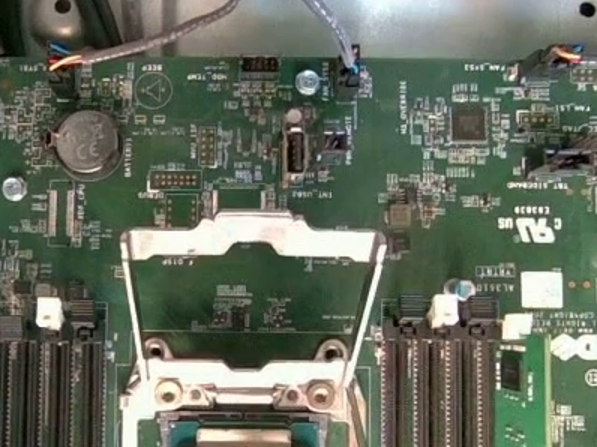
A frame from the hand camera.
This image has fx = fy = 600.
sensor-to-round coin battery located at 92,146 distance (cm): 19
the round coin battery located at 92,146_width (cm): 2
